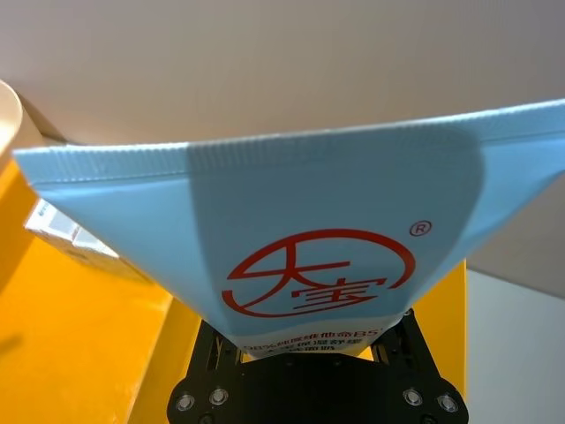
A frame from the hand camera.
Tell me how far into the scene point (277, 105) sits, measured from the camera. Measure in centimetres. 24.7 cm from the camera.
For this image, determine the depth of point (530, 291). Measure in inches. Around 15.8 in.
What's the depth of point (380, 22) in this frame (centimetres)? It's 17.3 cm away.
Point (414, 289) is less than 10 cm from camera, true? Yes
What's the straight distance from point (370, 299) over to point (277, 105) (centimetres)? Around 19.2 cm.
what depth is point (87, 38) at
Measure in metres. It's roughly 0.239 m from the lens.
